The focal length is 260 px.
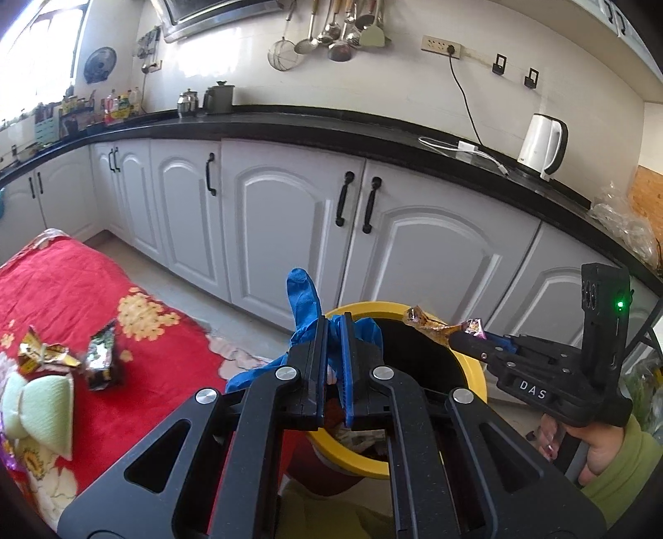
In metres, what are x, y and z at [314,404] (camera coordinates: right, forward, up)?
(-0.005, 0.068, -0.042)

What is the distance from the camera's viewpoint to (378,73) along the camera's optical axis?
78.1 cm

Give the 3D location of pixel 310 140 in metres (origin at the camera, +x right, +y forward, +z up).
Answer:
(-0.042, 0.476, 0.250)

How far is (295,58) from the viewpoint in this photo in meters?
0.829

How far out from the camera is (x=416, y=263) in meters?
0.539

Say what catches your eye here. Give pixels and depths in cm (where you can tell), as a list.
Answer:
- crumpled blue glove (304, 302): 13.3 cm
- white kettle (543, 145)
- pale green pouch (41, 411)
- red flowered cloth (62, 282)
- yellow-rimmed trash bin (477, 373): 29.4 cm

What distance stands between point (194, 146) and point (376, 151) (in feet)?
1.716

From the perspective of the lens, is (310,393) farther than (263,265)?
No

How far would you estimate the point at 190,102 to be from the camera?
33.86 inches

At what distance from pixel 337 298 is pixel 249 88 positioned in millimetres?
1078

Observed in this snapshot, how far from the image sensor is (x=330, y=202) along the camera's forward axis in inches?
21.54

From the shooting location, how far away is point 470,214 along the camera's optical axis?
0.441 m

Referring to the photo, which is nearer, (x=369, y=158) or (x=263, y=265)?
(x=369, y=158)

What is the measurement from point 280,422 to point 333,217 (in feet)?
1.715

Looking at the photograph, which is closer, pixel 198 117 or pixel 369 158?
pixel 369 158

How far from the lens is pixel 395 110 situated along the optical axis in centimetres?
84.5

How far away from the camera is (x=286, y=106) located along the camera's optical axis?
97.7 centimetres

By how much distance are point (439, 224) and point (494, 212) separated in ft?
0.393
